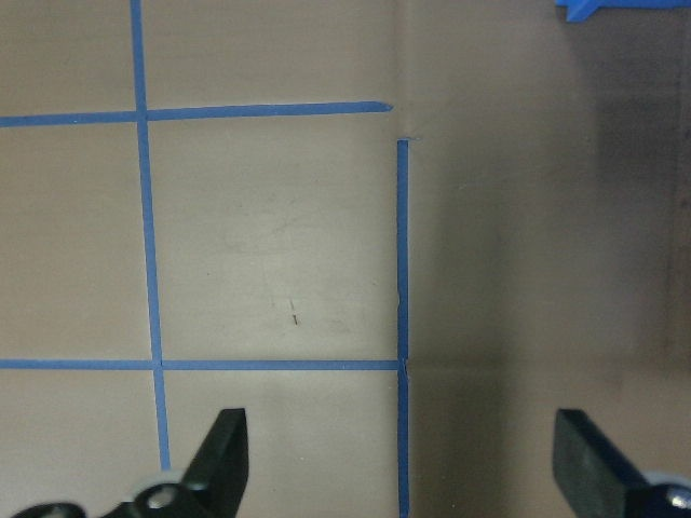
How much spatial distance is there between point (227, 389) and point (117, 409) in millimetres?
117

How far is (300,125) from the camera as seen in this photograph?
1.485ft

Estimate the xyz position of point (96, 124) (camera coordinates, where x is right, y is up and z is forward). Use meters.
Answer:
(-0.237, 0.126, 0.468)

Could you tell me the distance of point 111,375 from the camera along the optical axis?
19.55 inches

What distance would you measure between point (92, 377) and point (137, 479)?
0.115 m

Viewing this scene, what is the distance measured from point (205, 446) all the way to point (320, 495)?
1.372 ft

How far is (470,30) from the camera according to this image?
16.97 inches

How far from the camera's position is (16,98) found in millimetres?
470

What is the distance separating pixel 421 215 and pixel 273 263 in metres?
0.145

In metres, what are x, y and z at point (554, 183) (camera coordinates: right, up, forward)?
(0.180, 0.067, 0.440)

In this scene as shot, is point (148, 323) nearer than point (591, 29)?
No

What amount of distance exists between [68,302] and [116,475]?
0.601 ft

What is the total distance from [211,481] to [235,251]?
0.375m

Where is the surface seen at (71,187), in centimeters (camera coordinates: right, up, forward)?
(-26.6, 6.9, 47.7)

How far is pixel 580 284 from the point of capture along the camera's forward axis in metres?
0.449

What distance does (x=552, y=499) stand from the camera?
47.5 centimetres

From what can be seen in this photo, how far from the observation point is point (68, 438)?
50.9cm

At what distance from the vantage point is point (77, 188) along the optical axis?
0.476 m

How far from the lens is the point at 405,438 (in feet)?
1.573
